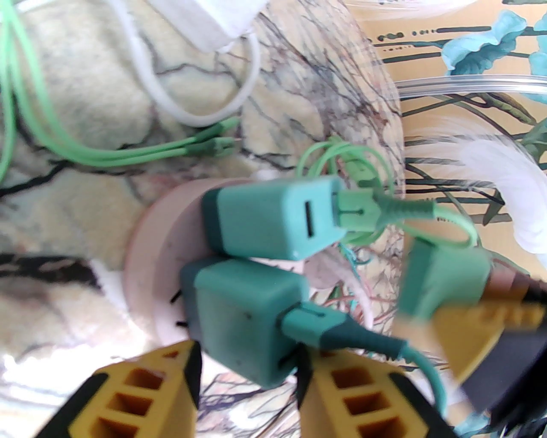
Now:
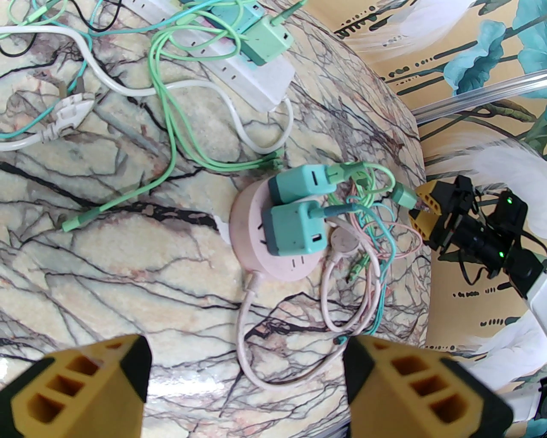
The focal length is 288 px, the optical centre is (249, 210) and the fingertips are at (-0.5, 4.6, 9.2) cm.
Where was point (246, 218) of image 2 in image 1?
[149, 279]
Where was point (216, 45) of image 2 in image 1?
out of view
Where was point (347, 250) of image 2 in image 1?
[325, 286]
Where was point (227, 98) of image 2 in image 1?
[128, 22]
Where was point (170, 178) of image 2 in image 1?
[2, 193]
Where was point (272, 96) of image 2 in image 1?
[227, 23]
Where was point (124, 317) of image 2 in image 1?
out of view
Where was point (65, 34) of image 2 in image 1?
out of view
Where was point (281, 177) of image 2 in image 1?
[230, 204]
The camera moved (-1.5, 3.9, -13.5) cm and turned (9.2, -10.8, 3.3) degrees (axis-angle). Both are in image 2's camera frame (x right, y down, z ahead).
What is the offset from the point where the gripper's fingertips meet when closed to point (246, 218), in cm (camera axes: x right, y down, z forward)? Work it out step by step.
Match in image 1: (149, 279)
Lens distortion: small
Without the rotation = (149, 279) rotated by (-9.2, 10.8, -3.3) degrees = (209, 330)
Shift in y = 330 − 218 = 112 px
Pixels from centre = 330 − 210 = 120 px
Depth = (focal length × move down − pixels from centre × move ahead) / shift = (288 × 3.9 − 120 × (-13.5)) / 112 = (1123.2 − (-1620)) / 112 = 2743.2 / 112 = 24.5 cm
Right of the camera = (x − centre x) × depth / focal length = (246 − 249) × 24.5 / 288 = -0.3 cm
Down from the camera = (y − centre y) × depth / focal length = (218 − 210) × 24.5 / 288 = 0.7 cm
From the fingertips = (right, down, depth) − fingertips = (-0.3, 0.7, 24.5) − (-0.5, 4.6, 9.2) = (0.2, -3.9, 15.3) cm
Would the fingertips close on that exact spot? no
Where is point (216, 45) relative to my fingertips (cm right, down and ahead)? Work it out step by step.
Match in image 1: out of view, so can't triangulate
Estimated depth ≈ 24.1 cm
Right of the camera ≈ -3.2 cm
Down from the camera ≈ -16.0 cm
From the fingertips = (right, down, depth) − fingertips = (-3.2, -16.0, 24.1) − (-0.5, 4.6, 9.2) = (-2.7, -20.6, 14.9) cm
Would the fingertips close on that exact spot? no
